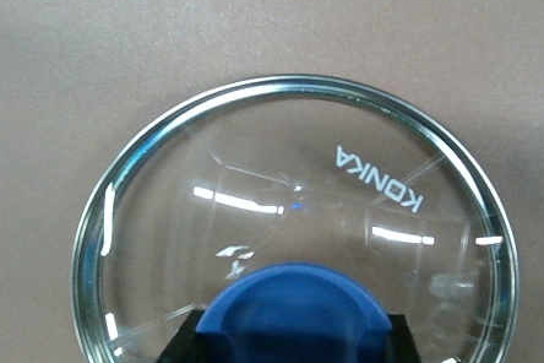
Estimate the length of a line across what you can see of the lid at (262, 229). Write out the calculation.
Real size ≈ 16.5 cm
Endpoints: (79, 223), (512, 238)
Apparent size = √((512 − 79)² + (238 − 223)²) = 433 px
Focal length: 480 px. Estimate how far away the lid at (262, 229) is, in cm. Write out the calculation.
Distance = focal length × real size / apparent size = 480 × 16.5 / 433 = 18.3 cm
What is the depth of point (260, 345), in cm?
14.4
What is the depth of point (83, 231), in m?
0.18
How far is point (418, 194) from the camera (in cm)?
18.3
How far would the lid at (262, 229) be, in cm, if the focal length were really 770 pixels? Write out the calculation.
Distance = focal length × real size / apparent size = 770 × 16.5 / 433 = 29.3 cm
